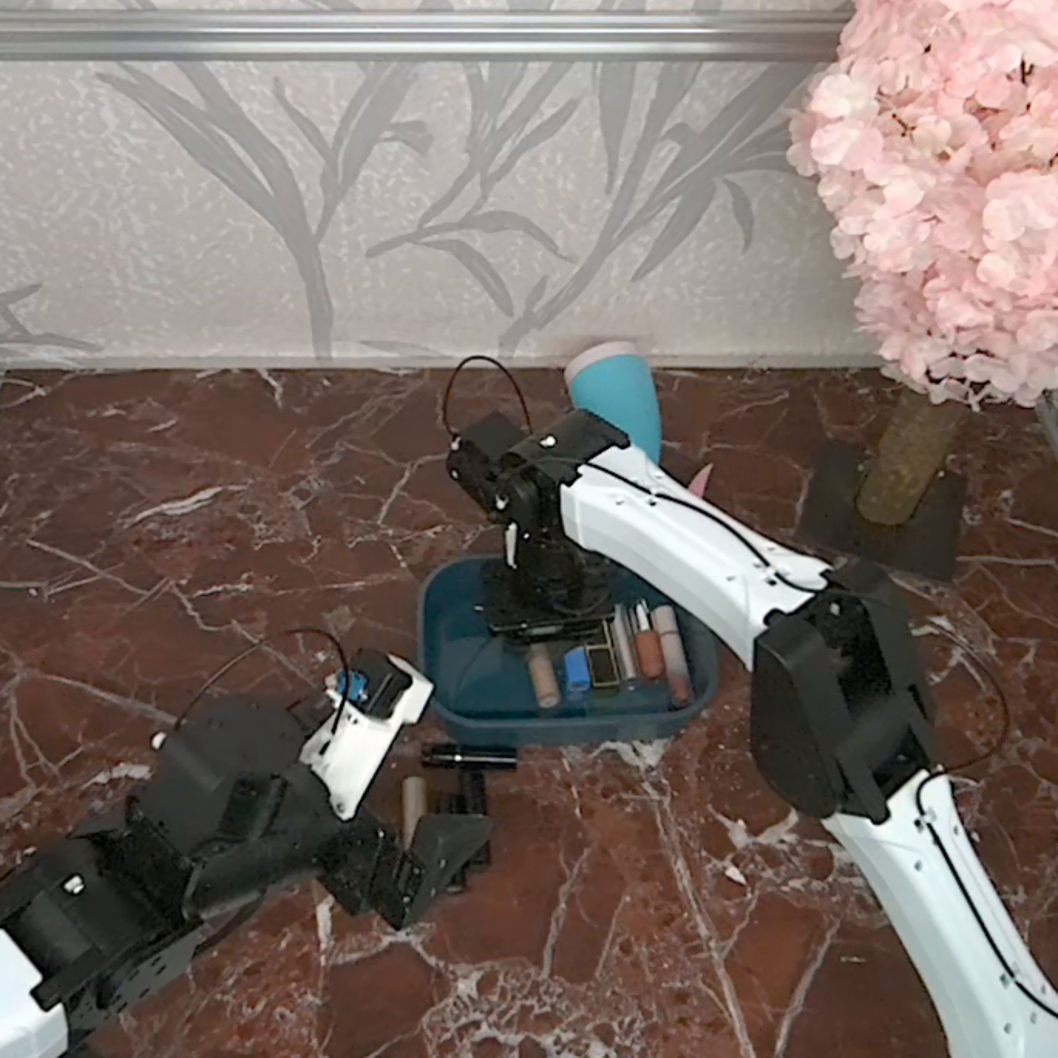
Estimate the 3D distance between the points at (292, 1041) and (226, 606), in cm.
37.9
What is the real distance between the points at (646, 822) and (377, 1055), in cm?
26.9
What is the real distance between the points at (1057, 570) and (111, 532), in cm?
89.7
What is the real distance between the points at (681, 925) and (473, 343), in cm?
64.0
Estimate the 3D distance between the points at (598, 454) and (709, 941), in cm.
38.8
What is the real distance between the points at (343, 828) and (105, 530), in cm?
53.5
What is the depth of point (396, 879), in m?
0.67
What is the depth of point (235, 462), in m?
1.15
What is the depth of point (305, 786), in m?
0.58
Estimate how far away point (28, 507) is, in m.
1.11
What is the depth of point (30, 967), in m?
0.52
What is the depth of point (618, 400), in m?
1.14
